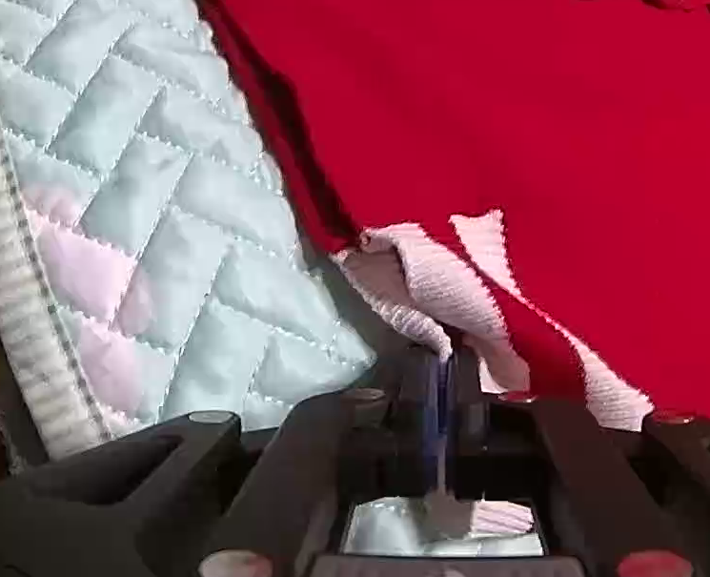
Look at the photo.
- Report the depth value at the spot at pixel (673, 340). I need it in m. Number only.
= 0.225
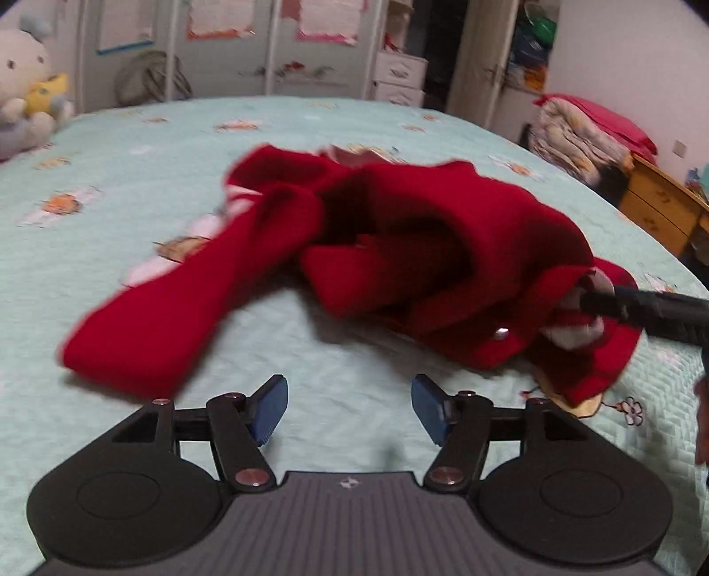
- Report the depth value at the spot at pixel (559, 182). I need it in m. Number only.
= 0.785
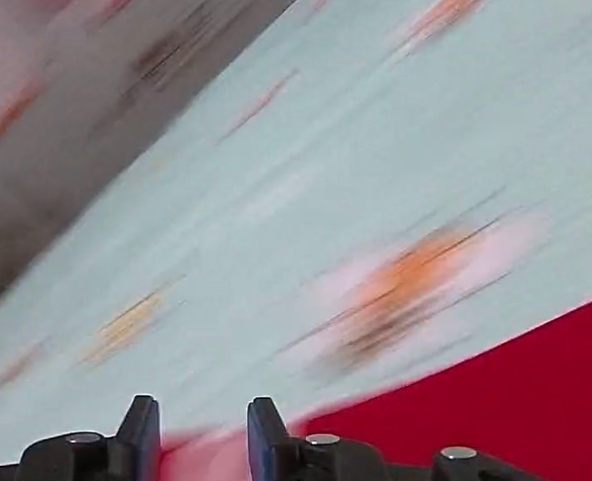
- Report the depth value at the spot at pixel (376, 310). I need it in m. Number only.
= 0.268
